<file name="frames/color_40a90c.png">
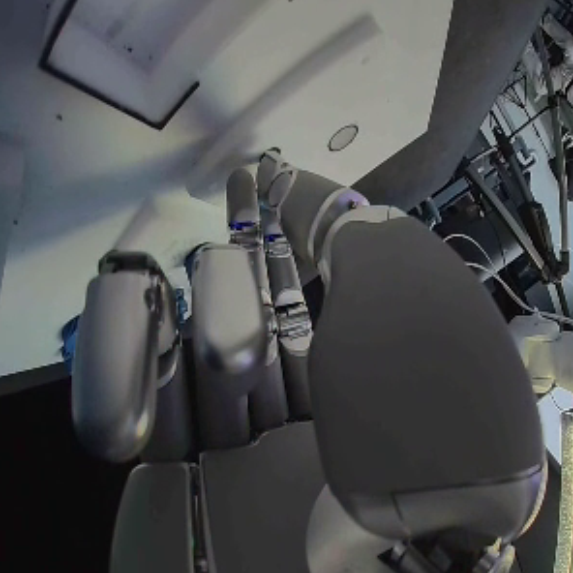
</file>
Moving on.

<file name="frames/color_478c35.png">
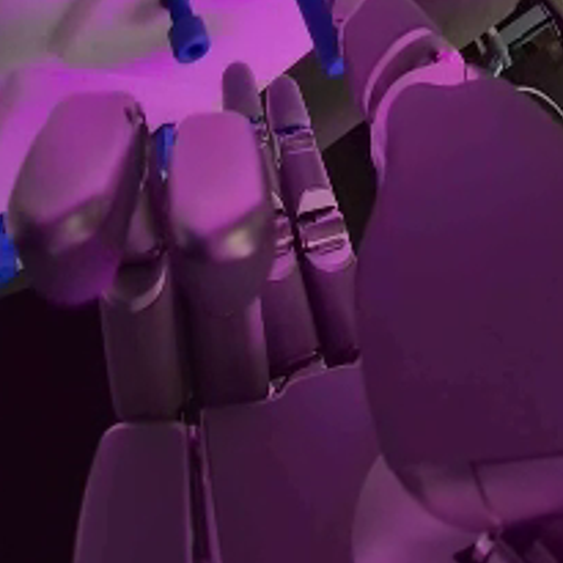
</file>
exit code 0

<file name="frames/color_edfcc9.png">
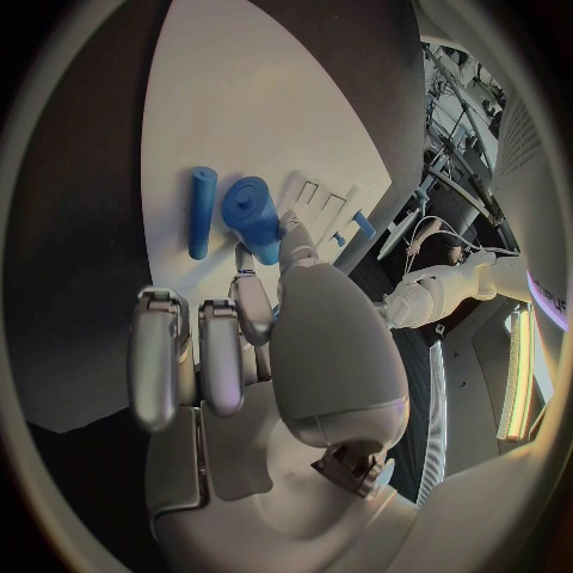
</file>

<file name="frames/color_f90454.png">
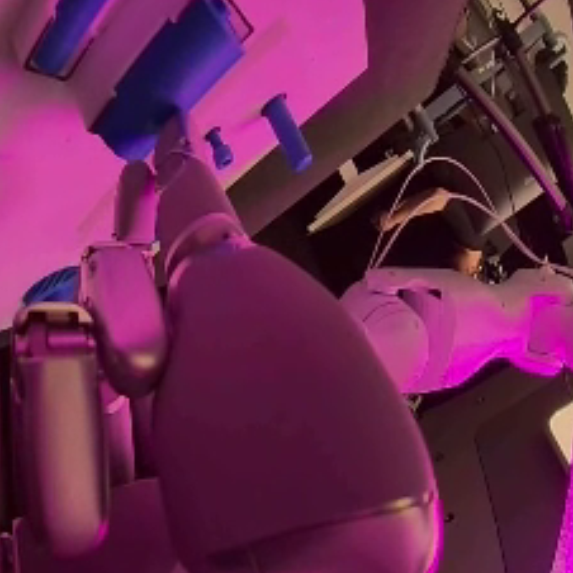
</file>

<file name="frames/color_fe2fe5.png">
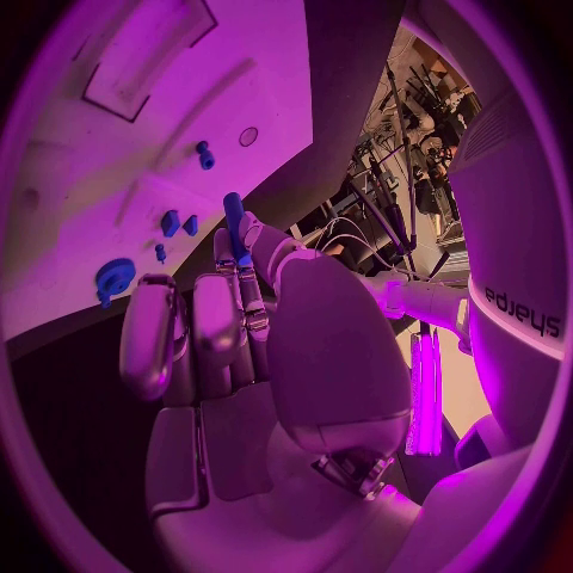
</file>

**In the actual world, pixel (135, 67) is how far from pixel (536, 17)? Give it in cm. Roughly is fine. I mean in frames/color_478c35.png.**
140 centimetres

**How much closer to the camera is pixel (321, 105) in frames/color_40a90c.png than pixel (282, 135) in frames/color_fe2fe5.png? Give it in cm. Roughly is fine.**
5 centimetres

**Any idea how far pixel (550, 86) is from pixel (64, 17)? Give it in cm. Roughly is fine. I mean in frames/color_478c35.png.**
160 centimetres

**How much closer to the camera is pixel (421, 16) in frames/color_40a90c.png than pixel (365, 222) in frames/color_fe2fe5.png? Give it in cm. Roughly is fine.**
126 centimetres

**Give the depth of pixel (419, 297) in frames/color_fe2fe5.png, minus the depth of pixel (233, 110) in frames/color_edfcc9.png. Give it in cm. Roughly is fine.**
27 centimetres

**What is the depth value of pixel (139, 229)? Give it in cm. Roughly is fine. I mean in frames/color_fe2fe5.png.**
14 centimetres

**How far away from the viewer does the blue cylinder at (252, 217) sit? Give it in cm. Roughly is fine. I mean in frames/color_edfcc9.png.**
10 centimetres

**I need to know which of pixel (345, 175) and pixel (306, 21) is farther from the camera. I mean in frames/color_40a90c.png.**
pixel (345, 175)

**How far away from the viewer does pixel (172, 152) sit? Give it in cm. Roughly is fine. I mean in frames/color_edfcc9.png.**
6 centimetres

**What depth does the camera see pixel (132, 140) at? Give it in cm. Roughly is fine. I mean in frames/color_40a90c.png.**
9 centimetres

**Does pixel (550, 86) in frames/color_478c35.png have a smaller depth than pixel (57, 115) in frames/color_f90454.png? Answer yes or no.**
no

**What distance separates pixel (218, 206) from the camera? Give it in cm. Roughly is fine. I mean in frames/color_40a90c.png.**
16 centimetres

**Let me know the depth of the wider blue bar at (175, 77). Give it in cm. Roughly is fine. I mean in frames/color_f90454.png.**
10 centimetres

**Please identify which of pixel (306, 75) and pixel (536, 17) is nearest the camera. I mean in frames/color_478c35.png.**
pixel (306, 75)

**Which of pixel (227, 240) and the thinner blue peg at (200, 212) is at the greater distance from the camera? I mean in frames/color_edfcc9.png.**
pixel (227, 240)

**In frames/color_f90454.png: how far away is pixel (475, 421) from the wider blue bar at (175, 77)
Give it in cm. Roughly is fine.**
313 centimetres

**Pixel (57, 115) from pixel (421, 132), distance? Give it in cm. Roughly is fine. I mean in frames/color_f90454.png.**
142 centimetres

